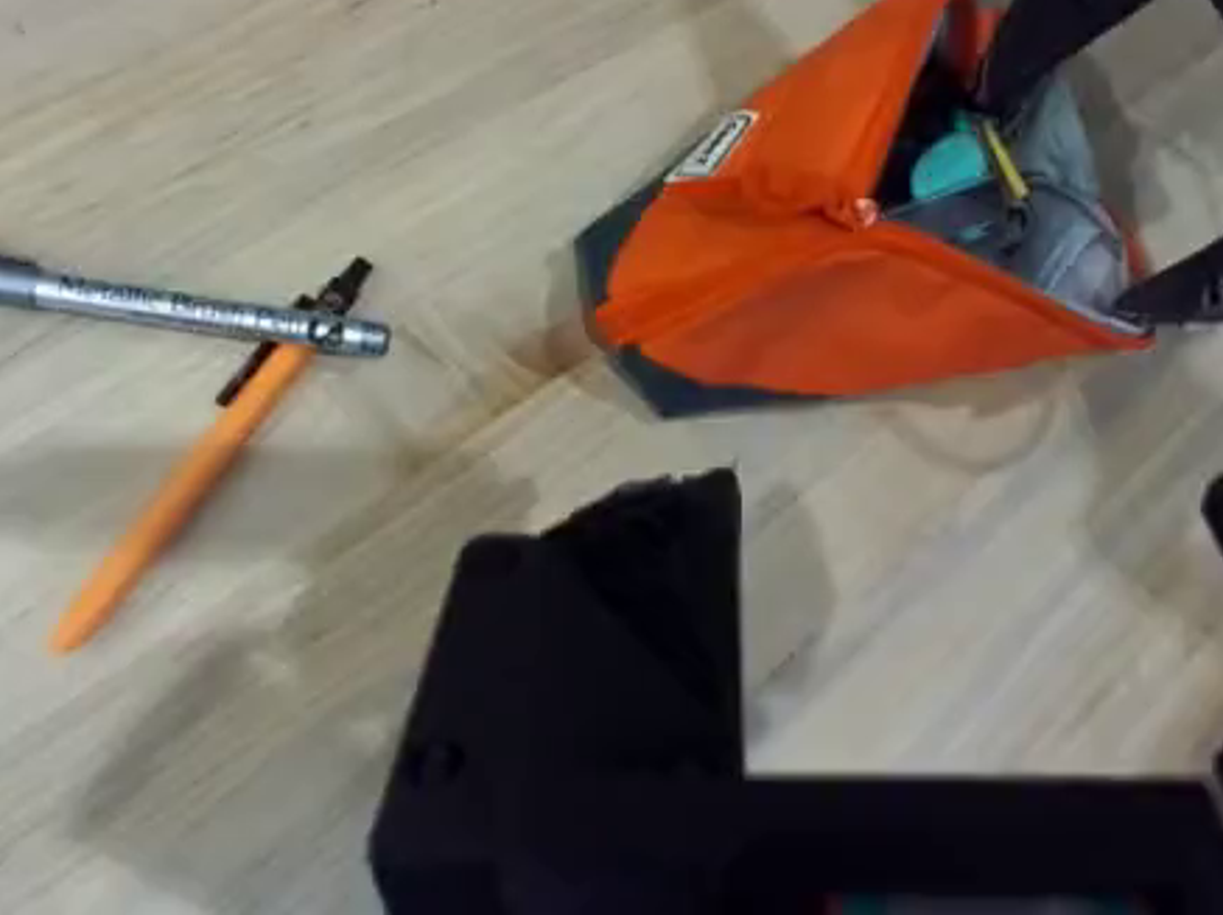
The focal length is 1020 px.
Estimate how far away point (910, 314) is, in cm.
35.3
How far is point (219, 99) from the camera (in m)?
0.33
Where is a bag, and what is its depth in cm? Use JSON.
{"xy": [787, 284], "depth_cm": 32.3}
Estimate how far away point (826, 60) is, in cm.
34.8
